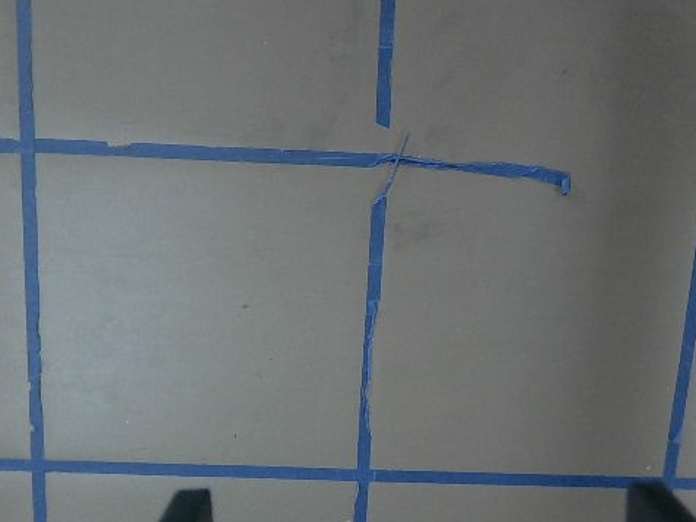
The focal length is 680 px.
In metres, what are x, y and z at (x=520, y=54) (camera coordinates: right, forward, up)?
(0.118, 0.462, 0.142)

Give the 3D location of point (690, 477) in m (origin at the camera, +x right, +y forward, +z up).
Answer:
(0.267, 0.521, -0.169)

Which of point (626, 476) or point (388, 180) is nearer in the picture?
point (388, 180)

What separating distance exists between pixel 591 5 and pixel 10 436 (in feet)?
1.71

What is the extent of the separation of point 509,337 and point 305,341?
0.15 m

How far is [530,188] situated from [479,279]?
0.243ft

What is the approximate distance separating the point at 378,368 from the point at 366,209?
119 millimetres

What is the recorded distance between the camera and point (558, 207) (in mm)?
482

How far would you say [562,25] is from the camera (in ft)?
1.50

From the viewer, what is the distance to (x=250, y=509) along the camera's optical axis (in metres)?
0.52

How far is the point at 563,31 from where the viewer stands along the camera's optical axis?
45.9cm

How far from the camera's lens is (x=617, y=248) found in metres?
0.49

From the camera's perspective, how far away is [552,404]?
1.670 feet

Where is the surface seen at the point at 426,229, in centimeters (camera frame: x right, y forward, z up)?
(5.6, 48.4, 2.2)

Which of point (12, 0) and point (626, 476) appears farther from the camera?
point (626, 476)

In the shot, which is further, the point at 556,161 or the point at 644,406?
the point at 644,406

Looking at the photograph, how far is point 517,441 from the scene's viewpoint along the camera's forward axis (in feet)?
1.69

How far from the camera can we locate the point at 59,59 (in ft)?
1.51

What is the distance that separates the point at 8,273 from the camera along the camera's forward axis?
488mm

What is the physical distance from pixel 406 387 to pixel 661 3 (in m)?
0.32

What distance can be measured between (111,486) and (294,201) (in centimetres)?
25.9
